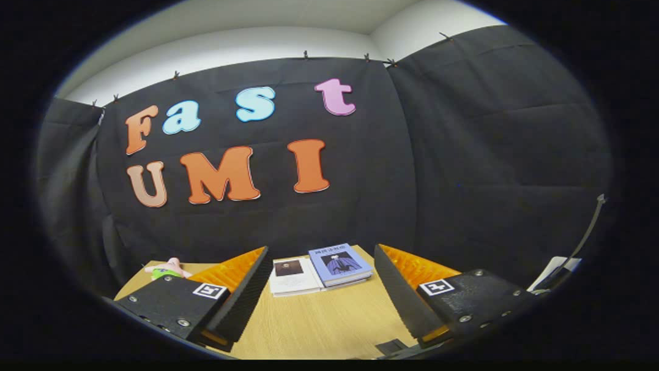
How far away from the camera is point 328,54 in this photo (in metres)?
1.255

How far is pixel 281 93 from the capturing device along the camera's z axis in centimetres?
87.8

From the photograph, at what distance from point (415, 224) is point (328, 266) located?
0.679 m

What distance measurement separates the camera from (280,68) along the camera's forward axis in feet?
2.853

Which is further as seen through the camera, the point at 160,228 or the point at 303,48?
the point at 303,48

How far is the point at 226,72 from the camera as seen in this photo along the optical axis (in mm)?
796

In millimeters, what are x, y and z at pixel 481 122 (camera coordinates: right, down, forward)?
(730, -335, 708)

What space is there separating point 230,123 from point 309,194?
55.3cm

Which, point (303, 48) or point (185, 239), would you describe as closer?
point (185, 239)

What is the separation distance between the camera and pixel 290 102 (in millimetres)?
893

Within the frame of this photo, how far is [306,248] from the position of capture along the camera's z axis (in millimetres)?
949

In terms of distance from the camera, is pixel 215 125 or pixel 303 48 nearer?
pixel 215 125

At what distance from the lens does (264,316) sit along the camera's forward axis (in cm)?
46.6

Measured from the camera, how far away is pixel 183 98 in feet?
2.444

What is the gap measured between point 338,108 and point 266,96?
0.372 meters

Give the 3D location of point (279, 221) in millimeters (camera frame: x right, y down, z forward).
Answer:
(-236, 198, 911)

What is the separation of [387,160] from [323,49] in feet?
3.767
